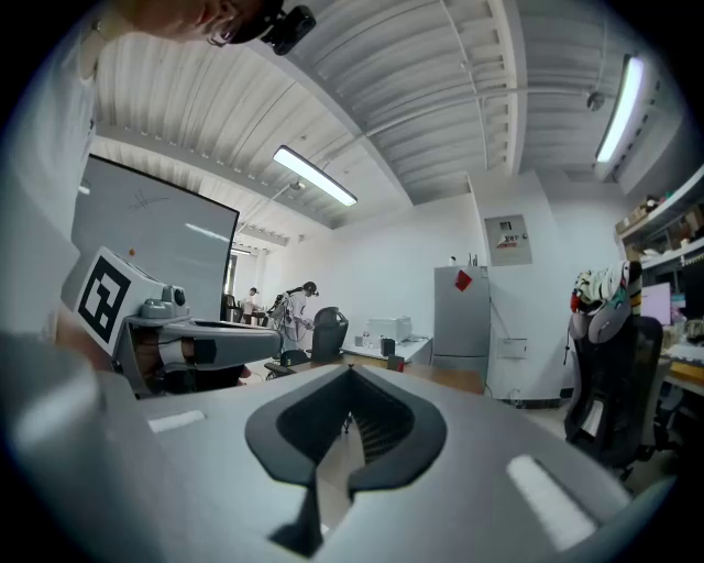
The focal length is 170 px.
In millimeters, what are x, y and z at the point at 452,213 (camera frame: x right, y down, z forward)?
(1380, -946, 1986)

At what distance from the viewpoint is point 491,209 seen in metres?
1.550

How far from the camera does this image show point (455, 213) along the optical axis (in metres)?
1.962

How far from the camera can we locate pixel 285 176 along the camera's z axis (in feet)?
6.738

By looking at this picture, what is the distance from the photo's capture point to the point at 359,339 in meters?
1.452

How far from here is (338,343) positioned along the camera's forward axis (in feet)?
4.350

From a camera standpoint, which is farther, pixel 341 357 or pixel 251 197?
pixel 251 197

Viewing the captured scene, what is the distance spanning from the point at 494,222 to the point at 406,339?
1704 millimetres

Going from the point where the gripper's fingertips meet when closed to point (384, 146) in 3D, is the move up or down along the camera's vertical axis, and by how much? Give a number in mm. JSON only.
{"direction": "up", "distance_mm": 1643}

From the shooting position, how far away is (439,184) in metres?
2.090

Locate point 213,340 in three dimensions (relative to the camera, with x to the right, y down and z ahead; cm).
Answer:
(-9.3, 3.9, 8.9)

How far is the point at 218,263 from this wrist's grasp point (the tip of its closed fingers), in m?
1.099

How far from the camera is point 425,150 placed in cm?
157.4

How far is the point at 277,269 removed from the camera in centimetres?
424.9

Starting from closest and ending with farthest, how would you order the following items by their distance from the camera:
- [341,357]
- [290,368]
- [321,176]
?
[290,368]
[341,357]
[321,176]

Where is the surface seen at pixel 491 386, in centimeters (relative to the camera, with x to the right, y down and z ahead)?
(148.9, 112.2, 128.9)

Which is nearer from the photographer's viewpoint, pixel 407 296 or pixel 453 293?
pixel 453 293

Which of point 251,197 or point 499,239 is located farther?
point 251,197

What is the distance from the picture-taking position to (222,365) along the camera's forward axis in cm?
9.0

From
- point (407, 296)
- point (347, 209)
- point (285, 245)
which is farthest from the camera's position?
point (285, 245)

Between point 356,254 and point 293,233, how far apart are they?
1.907 metres

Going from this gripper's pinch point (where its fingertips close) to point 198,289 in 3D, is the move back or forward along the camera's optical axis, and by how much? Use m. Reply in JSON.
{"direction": "forward", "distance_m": 0.634}

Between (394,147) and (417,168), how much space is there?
0.474 m

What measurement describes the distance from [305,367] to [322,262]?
8.252 ft

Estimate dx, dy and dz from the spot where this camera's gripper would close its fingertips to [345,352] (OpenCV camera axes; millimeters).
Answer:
(-49, 534, 1213)

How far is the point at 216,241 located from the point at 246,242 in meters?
3.995

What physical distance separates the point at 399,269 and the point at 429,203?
1104 millimetres
